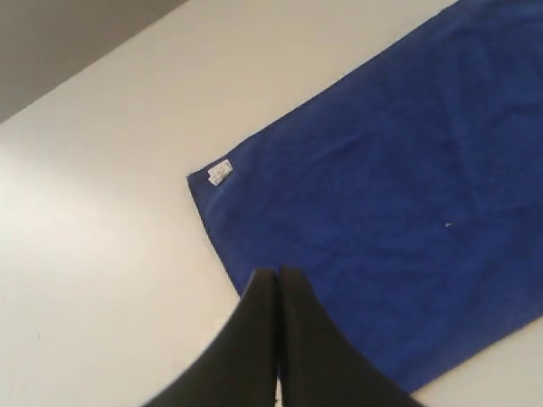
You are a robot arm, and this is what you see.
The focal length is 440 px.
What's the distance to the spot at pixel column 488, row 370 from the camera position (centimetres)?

39 centimetres

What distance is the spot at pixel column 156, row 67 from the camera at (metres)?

0.60 metres

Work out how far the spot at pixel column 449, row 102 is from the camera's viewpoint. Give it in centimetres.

45 centimetres

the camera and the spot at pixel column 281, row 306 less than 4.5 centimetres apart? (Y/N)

N

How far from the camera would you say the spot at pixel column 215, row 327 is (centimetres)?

47 centimetres

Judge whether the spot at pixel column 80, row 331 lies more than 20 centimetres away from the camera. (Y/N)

Y

